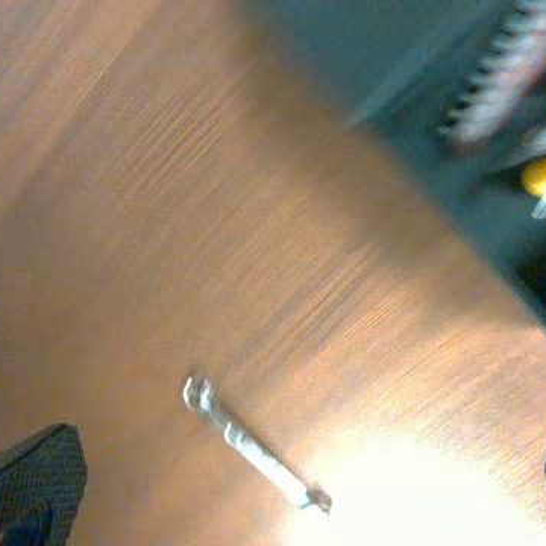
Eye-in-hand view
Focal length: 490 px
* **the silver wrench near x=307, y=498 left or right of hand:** left
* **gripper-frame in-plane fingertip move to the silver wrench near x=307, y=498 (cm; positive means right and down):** [-1.1, 28.0]
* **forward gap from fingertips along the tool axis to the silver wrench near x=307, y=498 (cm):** 21.8
